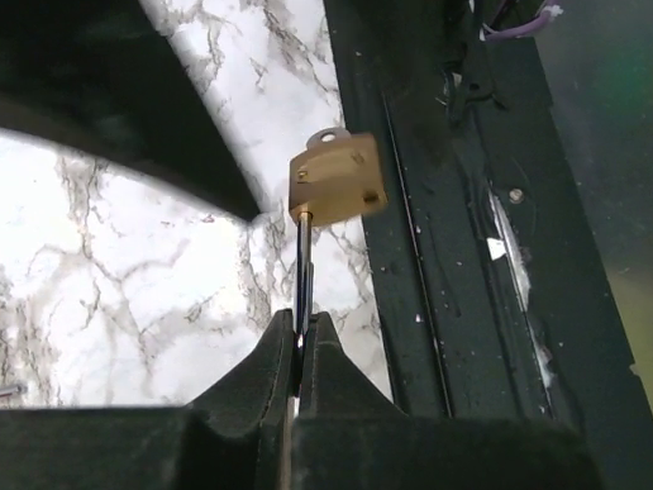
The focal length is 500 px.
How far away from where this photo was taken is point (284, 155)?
0.374 metres

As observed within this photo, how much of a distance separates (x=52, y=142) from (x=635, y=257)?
361 millimetres

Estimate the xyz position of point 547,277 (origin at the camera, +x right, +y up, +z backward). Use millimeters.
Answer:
(151, -23, -337)

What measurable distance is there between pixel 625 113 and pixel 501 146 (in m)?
0.103

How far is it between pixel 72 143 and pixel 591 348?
1.061 feet

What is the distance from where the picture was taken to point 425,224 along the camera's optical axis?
0.356 meters

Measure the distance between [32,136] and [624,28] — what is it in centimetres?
45.4

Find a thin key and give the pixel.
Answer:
(301, 277)

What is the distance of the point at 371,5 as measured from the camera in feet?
1.379

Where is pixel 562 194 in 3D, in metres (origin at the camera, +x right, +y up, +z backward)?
(0.171, 0.036, -0.358)

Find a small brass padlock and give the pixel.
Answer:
[337,180]

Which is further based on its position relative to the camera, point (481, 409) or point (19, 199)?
point (19, 199)

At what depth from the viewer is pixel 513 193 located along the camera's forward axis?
1.173ft

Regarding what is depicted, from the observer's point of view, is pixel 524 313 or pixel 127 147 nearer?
pixel 127 147

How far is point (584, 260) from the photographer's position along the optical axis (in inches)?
13.44

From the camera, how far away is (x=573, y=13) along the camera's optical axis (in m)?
0.413

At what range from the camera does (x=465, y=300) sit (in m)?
0.336

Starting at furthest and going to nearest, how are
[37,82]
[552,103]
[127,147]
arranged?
[552,103] → [127,147] → [37,82]

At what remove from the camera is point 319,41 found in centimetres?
40.9
